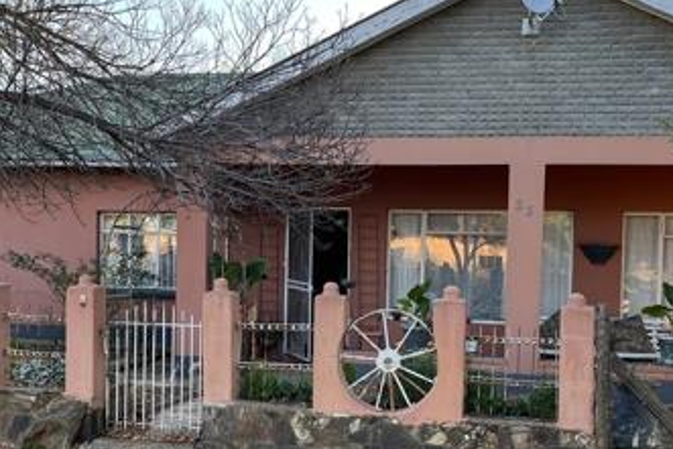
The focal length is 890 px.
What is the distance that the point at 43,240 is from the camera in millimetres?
14575

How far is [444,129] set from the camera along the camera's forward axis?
10615 millimetres

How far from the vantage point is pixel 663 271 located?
480 inches

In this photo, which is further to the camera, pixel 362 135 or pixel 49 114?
pixel 362 135

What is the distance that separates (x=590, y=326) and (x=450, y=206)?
19.1 ft

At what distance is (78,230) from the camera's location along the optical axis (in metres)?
14.4

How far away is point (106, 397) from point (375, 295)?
516 cm

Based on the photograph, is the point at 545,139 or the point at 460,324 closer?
the point at 460,324

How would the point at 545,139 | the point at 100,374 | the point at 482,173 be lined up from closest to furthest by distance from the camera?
the point at 100,374, the point at 545,139, the point at 482,173

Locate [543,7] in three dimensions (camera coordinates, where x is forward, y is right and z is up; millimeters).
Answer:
(10370, 2380, 2488)

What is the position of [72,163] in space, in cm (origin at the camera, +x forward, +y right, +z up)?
(900, -264, 60)

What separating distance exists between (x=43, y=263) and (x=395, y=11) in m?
7.24

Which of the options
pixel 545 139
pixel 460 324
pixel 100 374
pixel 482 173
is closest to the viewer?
pixel 460 324

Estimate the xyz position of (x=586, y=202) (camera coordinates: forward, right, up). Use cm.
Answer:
(1231, 345, 30)

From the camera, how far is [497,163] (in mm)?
10335

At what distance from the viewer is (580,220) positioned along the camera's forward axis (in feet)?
40.5

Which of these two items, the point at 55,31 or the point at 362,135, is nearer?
the point at 55,31

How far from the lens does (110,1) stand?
8.55 m

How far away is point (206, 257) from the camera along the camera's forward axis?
36.1 ft

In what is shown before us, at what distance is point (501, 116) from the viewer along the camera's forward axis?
10481mm

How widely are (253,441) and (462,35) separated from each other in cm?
564

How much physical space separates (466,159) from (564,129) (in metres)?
1.16

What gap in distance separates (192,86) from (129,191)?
16.1 feet
